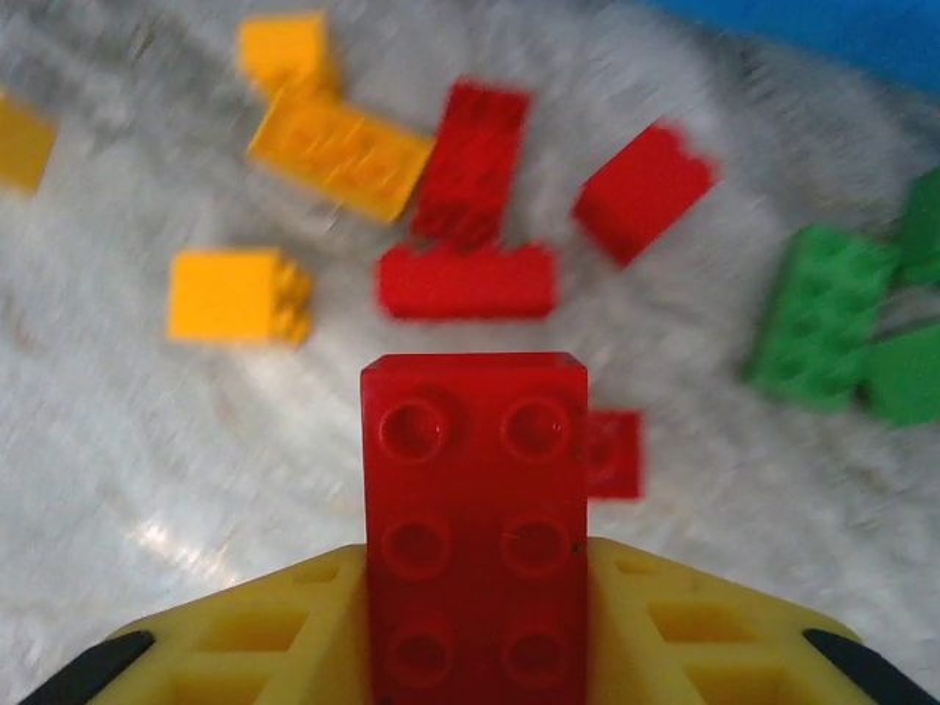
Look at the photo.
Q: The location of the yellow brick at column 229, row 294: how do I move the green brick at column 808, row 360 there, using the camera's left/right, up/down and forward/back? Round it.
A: 8 inches to the left, 1 inch up, 0 inches back
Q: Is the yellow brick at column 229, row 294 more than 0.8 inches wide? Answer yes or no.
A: yes
